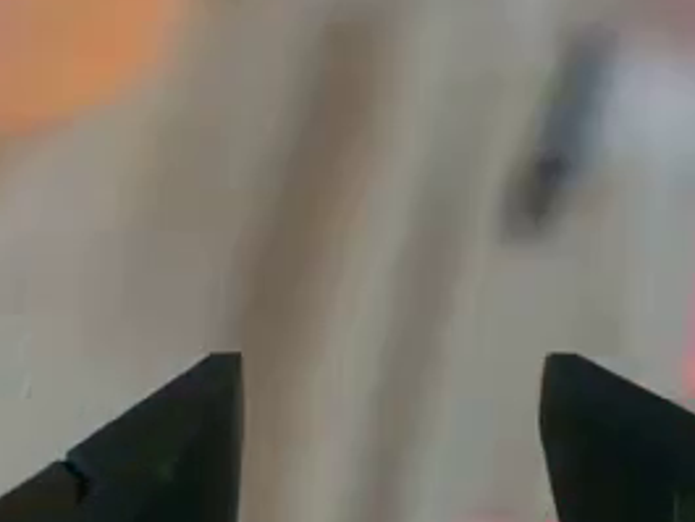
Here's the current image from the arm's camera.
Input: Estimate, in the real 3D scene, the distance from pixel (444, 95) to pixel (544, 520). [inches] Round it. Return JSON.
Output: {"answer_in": 7}
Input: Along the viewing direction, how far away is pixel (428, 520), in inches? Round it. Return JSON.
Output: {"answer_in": 12}
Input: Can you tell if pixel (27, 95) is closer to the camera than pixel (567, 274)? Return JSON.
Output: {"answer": true}
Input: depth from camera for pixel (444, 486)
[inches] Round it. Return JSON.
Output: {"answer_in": 13}
